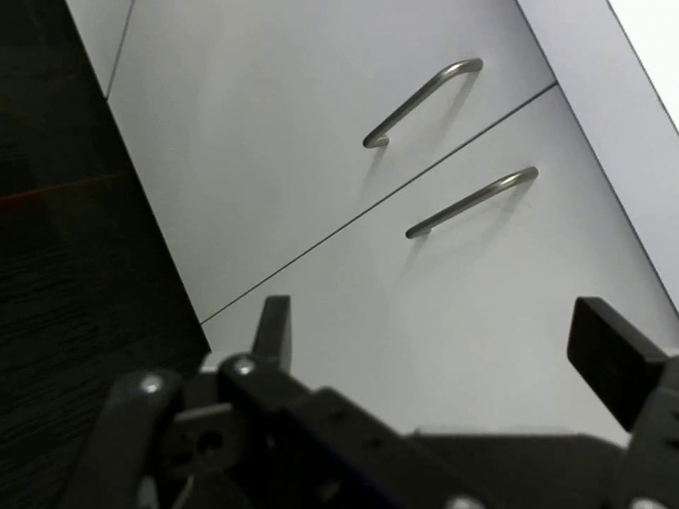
Compare the depth of the point at (144, 343) and the door at (477, 319); which is closer to the camera?
1: the door at (477, 319) 2: the point at (144, 343)
Answer:
1: the door at (477, 319)
Compare the depth of the point at (206, 333) and the point at (335, 49); which is closer to the camera?
1: the point at (335, 49) 2: the point at (206, 333)
Answer:
1: the point at (335, 49)
Compare the depth of the point at (64, 331) and the point at (353, 73); which is closer to the camera?
1: the point at (64, 331) 2: the point at (353, 73)
Answer:
2: the point at (353, 73)
Let me know the depth of the point at (494, 403).
1: 42.1 cm 2: 20.4 cm
Answer:
1: 42.1 cm
Checking: how far is the point at (494, 403) from the door at (477, 319)?
1: 7.3 cm 2: 11.7 cm
Answer:
1: 7.3 cm
How far do you reckon the point at (64, 331) is from the point at (144, 343)?
1: 123.5 cm 2: 60.1 cm 3: 14.2 cm 4: 29.3 cm
Answer:
3: 14.2 cm
Find the distance between the point at (322, 97) and the camera.
1: 93.0 cm 2: 47.5 cm 3: 182.2 cm 4: 24.2 cm
Answer:
2: 47.5 cm
